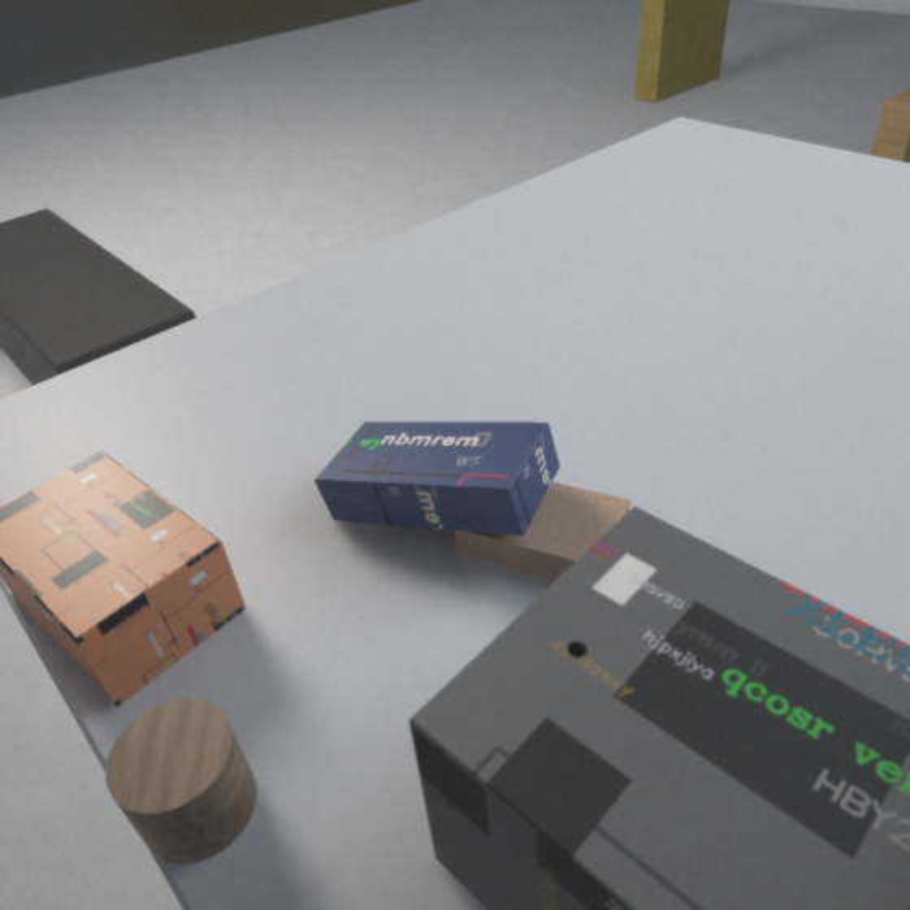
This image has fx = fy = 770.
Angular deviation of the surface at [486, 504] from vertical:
0 deg
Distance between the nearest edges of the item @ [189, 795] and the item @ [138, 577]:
3.5 centimetres
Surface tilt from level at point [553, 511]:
0 deg
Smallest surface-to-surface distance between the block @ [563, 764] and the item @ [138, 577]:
12.2 centimetres
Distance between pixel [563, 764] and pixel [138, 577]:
16.9 centimetres
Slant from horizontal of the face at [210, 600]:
90 deg
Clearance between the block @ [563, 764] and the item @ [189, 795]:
5.9 centimetres
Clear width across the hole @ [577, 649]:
0.5 centimetres
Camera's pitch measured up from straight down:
51 deg
